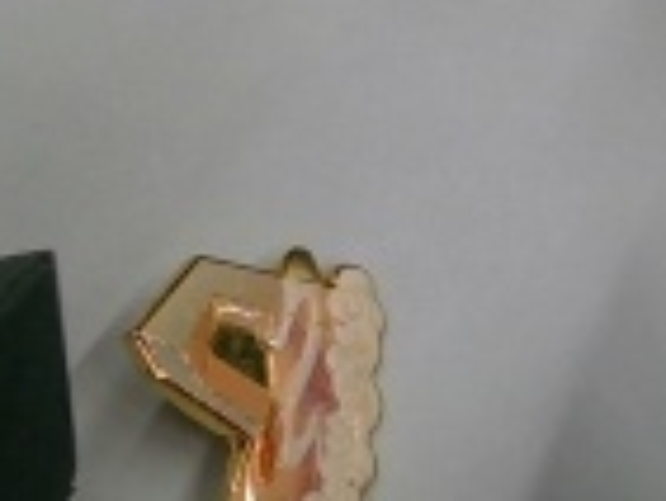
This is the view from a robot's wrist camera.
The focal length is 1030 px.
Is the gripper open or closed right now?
I can't tell, because at most one dark piece that might be a finger shows at the left edge.
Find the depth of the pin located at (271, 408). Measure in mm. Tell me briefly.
It's about 109 mm away.
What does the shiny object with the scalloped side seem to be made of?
It looks like gold-toned metal with pale and pink enamel-like coloring.
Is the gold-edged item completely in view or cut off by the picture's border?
Cut off at the bottom
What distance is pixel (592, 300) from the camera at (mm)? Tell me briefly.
About 136 mm from the camera.
